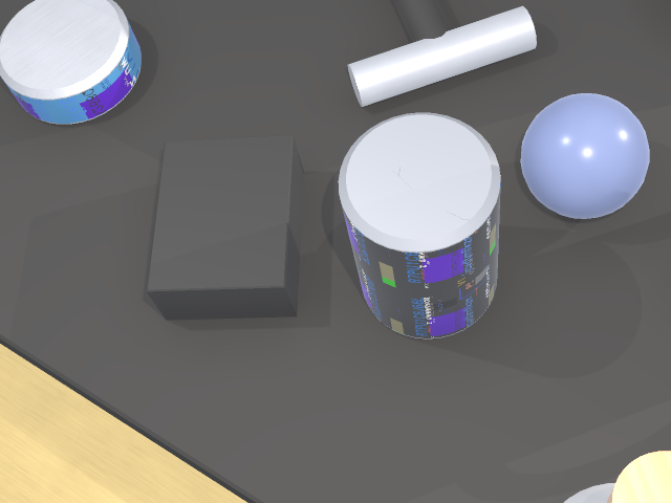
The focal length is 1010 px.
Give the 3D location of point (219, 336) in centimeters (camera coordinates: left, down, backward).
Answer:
(6.4, 4.7, -55.5)

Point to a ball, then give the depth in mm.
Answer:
(585, 155), 507 mm

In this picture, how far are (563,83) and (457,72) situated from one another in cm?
6.3

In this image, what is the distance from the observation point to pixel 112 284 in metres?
0.579

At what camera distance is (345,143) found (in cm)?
60.2

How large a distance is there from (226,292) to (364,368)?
0.083 metres

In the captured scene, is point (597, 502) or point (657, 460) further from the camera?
point (597, 502)

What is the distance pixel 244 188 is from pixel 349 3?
0.171m

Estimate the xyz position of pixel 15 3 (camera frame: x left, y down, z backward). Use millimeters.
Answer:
(218, -169, -688)

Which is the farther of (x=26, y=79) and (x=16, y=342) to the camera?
(x=26, y=79)

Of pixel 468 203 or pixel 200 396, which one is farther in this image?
pixel 200 396

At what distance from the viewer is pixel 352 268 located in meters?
0.564

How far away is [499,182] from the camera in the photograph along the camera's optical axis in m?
0.455

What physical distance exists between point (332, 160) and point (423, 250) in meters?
0.167

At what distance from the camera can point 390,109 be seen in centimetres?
60.9

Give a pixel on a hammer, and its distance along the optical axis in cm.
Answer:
(439, 49), 59.3 cm

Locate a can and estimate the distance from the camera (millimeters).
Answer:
(69, 59), 613 millimeters

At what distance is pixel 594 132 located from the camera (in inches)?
19.97

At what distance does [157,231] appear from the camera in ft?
1.786

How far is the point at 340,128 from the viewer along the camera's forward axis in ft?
1.994
